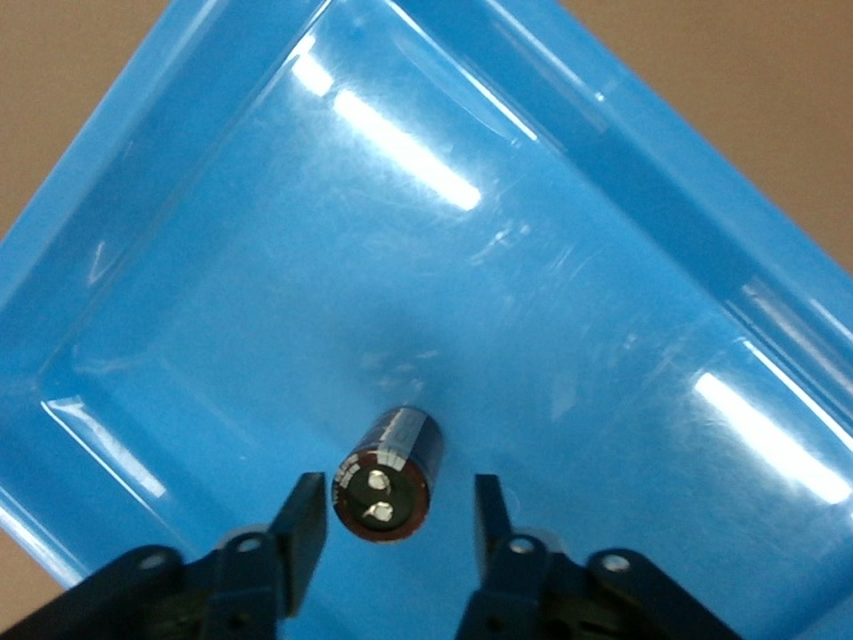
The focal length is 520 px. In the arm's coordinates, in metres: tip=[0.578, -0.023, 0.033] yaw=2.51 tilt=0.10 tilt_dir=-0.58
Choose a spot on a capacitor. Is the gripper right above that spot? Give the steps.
Capacitor: pixel (385, 475)
Going straight down, the gripper lands at: (398, 521)
Offset right in the image ≈ -0.001 m
Offset up in the image ≈ 0.019 m
Image right, in the arm's axes = (cos(yaw), sin(yaw)) = (cos(2.51), sin(2.51)) = (-0.807, 0.590)
Image up, in the arm's axes = (-sin(yaw), cos(yaw)) = (-0.590, -0.807)
Move = offset right × image right + offset up × image up = -0.001 × (-0.807, 0.590) + 0.019 × (-0.590, -0.807) = (-0.010, -0.016) m
Target = tip + move = (0.578, -0.023) + (-0.010, -0.016) = (0.568, -0.039) m
Distance to move = √((-0.010)² + (-0.016)²) = 0.019 m
Lined up (within 0.02 m)? 0.019 < 0.02, so yes
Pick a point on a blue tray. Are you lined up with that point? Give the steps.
Blue tray: pixel (640, 200)
Going straight down, the gripper lands at: (398, 521)
Offset right in the image ≈ 0.079 m
Offset up in the image ≈ 0.100 m
Image right, in the arm's axes = (cos(yaw), sin(yaw)) = (cos(2.51), sin(2.51)) = (-0.807, 0.590)
Image up, in the arm's axes = (-sin(yaw), cos(yaw)) = (-0.590, -0.807)
Move = offset right × image right + offset up × image up = 0.079 × (-0.807, 0.590) + 0.100 × (-0.590, -0.807) = (-0.123, -0.034) m
Target = tip + move = (0.578, -0.023) + (-0.123, -0.034) = (0.455, -0.057) m
Distance to move = √((-0.123)² + (-0.034)²) = 0.128 m
Lined up (within 0.02 m)? 0.128 ≥ 0.02, so no
